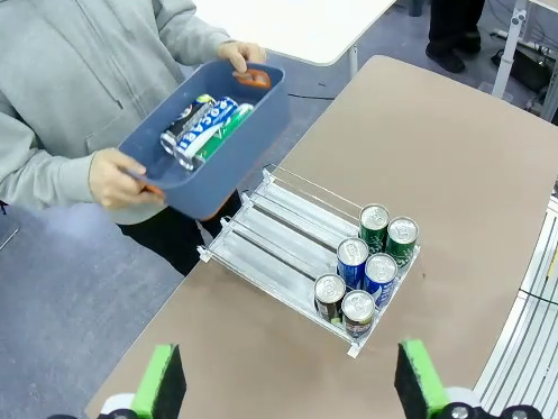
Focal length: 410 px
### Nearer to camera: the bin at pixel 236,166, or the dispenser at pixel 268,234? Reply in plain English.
For the bin at pixel 236,166 versus the dispenser at pixel 268,234, closer to the camera is the bin.

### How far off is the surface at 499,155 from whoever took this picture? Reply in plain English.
The surface at 499,155 appears at a camera distance of 86.4 cm.

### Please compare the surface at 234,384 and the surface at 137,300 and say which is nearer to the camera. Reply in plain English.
Out of the surface at 234,384 and the surface at 137,300, closest to the camera is the surface at 234,384.

